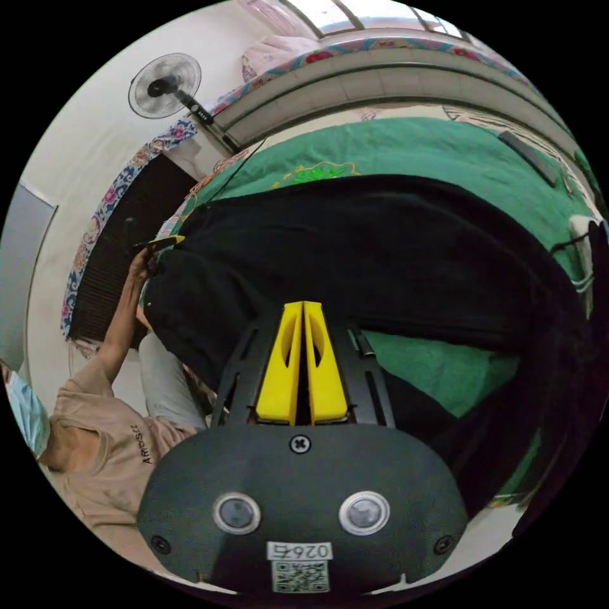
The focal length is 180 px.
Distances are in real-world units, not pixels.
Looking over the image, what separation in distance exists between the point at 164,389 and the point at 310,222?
64.3 centimetres

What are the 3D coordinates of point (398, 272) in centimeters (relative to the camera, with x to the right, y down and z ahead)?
(13.1, -5.2, 23.0)

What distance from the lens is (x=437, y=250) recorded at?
20.7cm

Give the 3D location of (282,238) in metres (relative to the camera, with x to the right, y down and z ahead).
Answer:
(-0.045, -0.138, 0.330)

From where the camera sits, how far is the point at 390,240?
0.812 feet

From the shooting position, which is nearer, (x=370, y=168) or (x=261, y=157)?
(x=370, y=168)

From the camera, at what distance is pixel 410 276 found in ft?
0.72

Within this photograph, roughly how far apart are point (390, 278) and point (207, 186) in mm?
1073

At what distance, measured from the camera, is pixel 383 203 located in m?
0.27

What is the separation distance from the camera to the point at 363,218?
279mm

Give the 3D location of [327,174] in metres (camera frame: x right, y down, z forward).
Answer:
(0.054, -0.327, 0.360)

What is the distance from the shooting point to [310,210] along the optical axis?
337 mm

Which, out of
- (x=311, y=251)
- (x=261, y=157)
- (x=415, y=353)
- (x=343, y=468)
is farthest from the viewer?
(x=261, y=157)

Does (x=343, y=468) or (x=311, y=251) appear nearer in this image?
(x=343, y=468)

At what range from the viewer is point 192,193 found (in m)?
0.86

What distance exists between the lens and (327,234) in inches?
11.93

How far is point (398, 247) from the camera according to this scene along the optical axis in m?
0.24

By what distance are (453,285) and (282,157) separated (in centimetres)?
63.6

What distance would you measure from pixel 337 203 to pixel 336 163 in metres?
0.17

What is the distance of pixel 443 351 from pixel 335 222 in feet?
0.89

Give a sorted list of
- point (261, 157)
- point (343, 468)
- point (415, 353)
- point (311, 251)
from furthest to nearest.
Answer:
point (261, 157)
point (311, 251)
point (415, 353)
point (343, 468)

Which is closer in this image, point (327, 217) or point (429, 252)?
point (429, 252)

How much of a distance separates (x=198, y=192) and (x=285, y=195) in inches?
33.14
